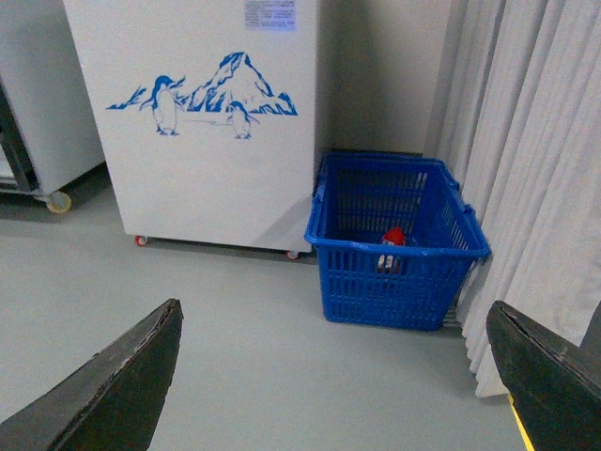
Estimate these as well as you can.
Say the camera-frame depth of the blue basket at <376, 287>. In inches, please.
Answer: About 30.7 in
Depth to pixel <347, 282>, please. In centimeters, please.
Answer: About 78.3 cm
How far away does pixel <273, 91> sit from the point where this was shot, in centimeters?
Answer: About 77.1 cm
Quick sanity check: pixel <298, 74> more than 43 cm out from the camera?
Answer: Yes
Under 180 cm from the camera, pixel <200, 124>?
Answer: Yes
